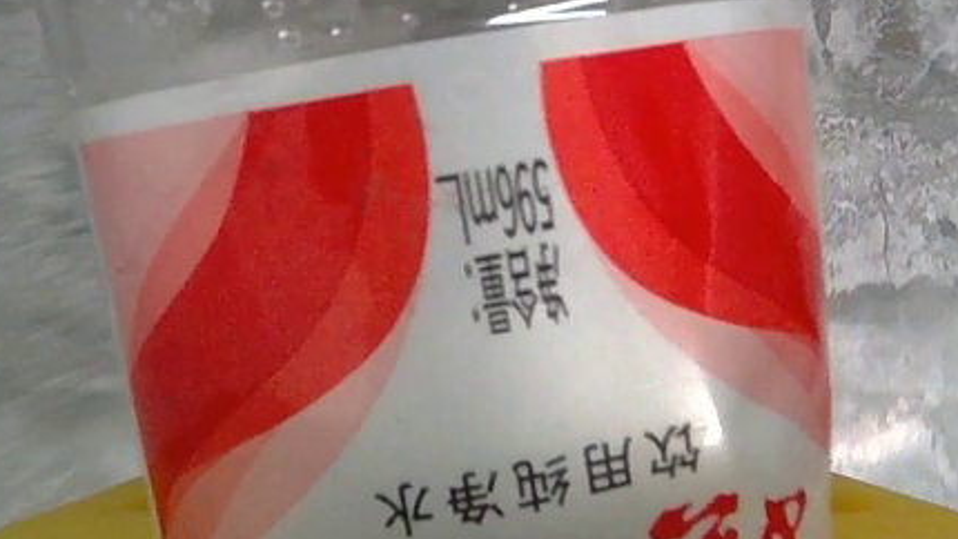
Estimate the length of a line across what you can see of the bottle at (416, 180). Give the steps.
Real size ≈ 5.1 cm
Opposite edges: (90, 201), (811, 155)
Size in pixels = √((811 − 90)² + (201 − 155)²) = 722 px
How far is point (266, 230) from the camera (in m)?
0.055
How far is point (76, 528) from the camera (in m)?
0.074
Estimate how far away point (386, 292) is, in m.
0.054
